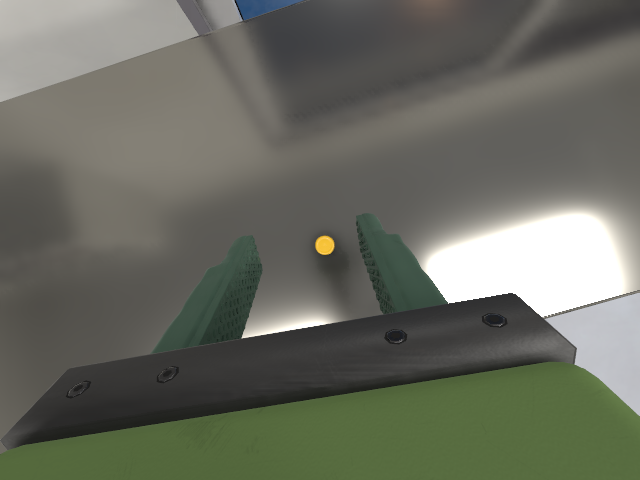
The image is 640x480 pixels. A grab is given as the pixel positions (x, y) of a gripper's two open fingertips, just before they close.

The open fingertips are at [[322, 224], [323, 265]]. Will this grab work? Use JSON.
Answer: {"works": true}

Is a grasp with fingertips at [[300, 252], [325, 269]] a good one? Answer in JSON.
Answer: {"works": false, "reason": "misses"}

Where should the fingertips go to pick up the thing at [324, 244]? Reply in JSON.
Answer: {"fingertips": [[322, 261], [328, 228]]}

